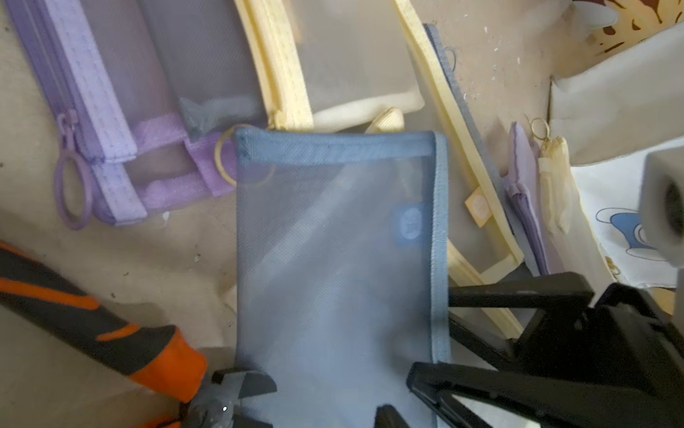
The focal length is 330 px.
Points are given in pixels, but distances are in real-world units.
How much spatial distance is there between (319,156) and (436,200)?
0.07 metres

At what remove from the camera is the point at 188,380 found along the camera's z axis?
102 mm

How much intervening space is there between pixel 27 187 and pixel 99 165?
2.4 cm

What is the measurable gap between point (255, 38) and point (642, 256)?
56.7cm

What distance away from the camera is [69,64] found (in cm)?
9.4

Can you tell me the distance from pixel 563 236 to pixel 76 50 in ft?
1.13

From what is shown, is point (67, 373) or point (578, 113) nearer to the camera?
point (67, 373)

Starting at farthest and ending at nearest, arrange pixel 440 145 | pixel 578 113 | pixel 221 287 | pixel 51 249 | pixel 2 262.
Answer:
pixel 578 113 → pixel 440 145 → pixel 221 287 → pixel 51 249 → pixel 2 262

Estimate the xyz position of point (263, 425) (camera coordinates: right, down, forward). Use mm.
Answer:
(-32, 81, 125)

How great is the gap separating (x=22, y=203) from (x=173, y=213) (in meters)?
0.05

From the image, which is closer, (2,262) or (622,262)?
(2,262)

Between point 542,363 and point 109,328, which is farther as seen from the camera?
point 542,363

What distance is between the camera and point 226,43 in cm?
11.6

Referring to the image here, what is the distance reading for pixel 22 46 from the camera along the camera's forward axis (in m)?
0.10

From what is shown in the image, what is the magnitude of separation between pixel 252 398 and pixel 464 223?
0.16 metres

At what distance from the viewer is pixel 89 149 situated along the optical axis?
0.307 feet

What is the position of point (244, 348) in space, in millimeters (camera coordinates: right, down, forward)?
(-41, 53, 129)

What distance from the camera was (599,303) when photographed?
187mm

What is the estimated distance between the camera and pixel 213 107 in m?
0.11

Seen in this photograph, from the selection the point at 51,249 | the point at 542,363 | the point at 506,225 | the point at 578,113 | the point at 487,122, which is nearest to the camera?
the point at 51,249

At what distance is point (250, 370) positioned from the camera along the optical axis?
0.414 ft

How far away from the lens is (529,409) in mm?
126

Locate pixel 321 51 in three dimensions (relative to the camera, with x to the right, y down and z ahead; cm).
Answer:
(-1.0, -6.8, 15.3)
